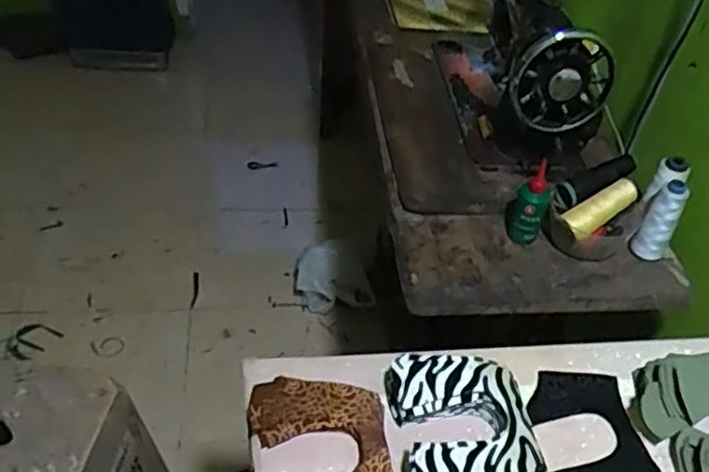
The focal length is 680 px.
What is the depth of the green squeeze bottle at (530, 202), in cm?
90.4
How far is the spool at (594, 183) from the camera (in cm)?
92.0
